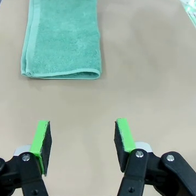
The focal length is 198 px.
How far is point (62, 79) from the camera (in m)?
0.406
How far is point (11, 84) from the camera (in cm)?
39.4
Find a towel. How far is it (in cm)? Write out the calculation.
Position in the image: (62, 19)
Edges: (27, 21), (97, 21)
Apparent span = 97 - 27 = 70 px
Physical span ≈ 18.1 cm
Distance from the camera = focal length · physical span / apparent span = 198 · 18.1 / 70 = 51.2 cm
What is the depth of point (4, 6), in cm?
54.5
